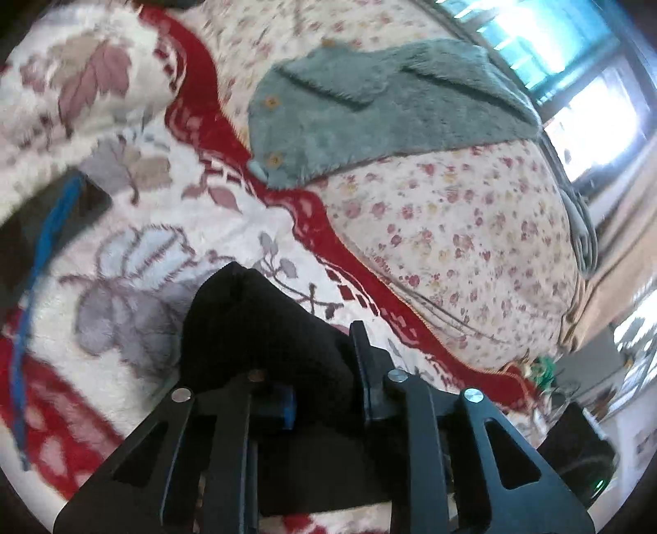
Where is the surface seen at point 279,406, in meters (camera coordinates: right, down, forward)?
(-0.015, 0.044, 0.072)

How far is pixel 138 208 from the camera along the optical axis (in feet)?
0.578

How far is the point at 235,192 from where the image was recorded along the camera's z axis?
0.928 ft

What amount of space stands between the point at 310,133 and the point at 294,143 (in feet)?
0.108

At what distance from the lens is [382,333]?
0.343m

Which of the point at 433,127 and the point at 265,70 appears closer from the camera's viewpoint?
the point at 265,70

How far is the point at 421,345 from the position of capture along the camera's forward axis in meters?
0.427

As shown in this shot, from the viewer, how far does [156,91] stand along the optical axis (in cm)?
23.4

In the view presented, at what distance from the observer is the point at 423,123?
41.3cm

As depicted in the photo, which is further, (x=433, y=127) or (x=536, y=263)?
(x=536, y=263)

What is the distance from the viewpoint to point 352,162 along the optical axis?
0.400 m

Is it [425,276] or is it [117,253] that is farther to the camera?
[425,276]

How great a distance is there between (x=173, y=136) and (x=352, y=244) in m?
0.360

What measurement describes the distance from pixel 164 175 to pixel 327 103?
310 mm

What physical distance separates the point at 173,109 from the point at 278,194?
0.761 feet

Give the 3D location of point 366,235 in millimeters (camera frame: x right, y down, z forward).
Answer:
(76, -63, 459)

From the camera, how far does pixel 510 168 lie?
1.445 feet
